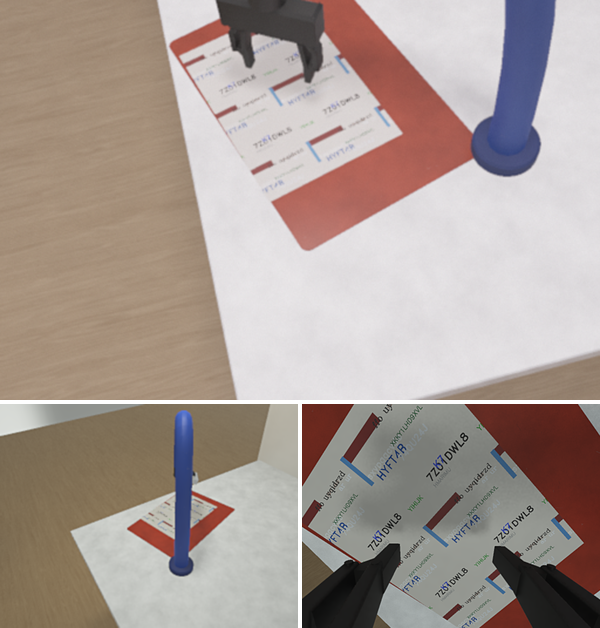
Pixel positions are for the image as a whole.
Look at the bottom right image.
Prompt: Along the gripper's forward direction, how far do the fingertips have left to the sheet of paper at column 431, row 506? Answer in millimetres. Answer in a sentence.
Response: The gripper's remaining advance to be level with the sheet of paper at column 431, row 506 is 54 millimetres.

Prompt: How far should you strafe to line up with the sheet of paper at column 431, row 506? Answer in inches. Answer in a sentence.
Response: The lateral offset of the sheet of paper at column 431, row 506 from the gripper fingertips is 0.6 inches left.

